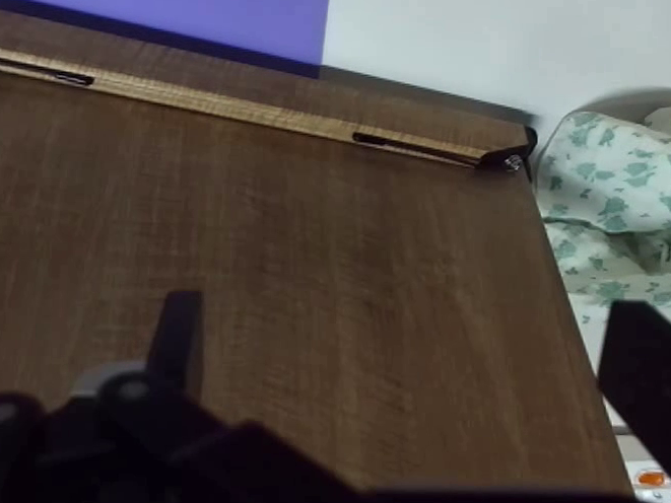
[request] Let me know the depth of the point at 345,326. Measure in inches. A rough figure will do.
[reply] The point at 345,326 sits 14 in from the camera.
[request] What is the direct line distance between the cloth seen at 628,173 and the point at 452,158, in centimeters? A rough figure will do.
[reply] From the cloth seen at 628,173 to the point at 452,158 it is 13 cm.
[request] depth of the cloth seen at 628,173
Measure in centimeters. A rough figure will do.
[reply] The cloth seen at 628,173 has a depth from the camera of 51 cm.
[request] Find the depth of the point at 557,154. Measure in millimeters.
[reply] Measured from the camera, the point at 557,154 is 523 mm away.
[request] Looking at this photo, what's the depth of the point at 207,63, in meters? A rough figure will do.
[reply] In this image, the depth of the point at 207,63 is roughly 0.44 m.
